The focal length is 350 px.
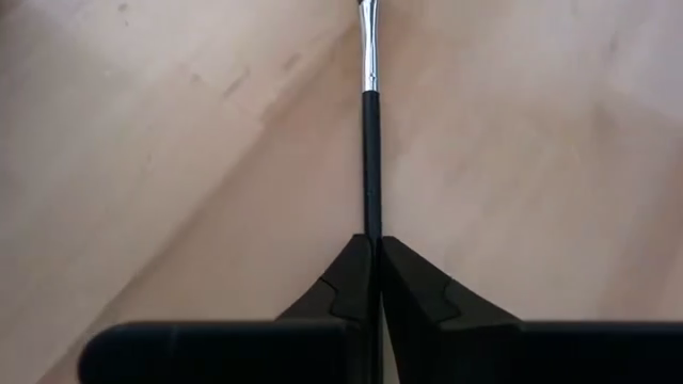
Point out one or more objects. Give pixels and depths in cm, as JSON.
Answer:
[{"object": "dark-handled paintbrush", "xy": [370, 139], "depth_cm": 10.1}]

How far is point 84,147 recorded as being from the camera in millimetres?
100

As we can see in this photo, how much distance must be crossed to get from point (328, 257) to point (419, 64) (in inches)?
2.59

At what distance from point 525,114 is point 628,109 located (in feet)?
0.107

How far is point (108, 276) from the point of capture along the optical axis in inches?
3.65

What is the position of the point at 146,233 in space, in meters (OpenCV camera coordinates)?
(-0.055, 0.011, 0.095)

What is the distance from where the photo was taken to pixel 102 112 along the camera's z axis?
4.03 inches

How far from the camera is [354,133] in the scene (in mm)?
103

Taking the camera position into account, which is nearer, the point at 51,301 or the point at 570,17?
the point at 51,301

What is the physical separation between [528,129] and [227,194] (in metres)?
0.091

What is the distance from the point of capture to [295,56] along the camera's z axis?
4.23 inches

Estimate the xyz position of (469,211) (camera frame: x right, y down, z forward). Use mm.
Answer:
(36, 5, 99)

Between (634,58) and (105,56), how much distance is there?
167 millimetres

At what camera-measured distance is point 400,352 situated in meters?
0.080

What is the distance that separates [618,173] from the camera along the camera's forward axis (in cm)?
10.2

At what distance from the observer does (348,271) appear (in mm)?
80
